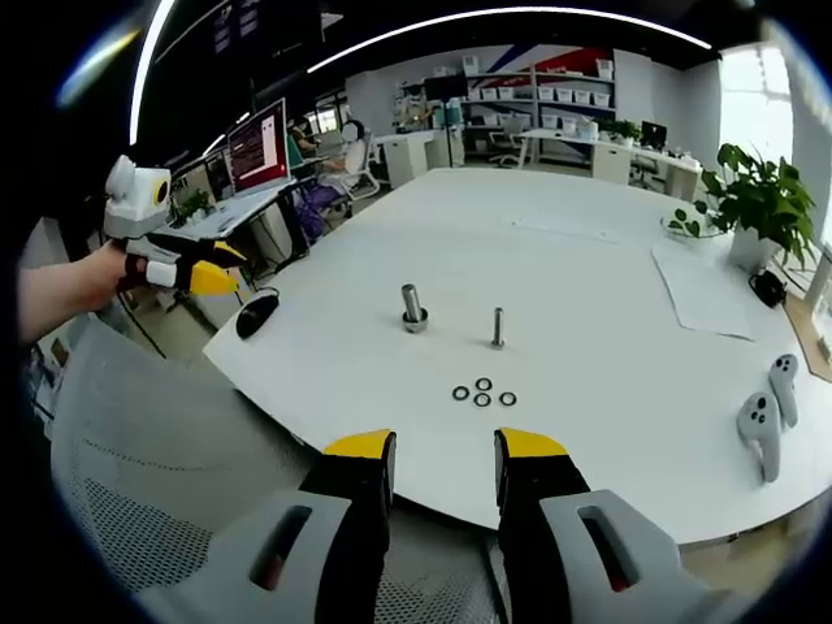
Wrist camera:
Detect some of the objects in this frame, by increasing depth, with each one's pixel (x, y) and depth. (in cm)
- silver metal cylinder: [497, 342]; 33.7 cm
- black computer mouse: [258, 311]; 45.8 cm
- computer monitor: [258, 148]; 58.7 cm
- white storage bin: [549, 121]; 394.1 cm

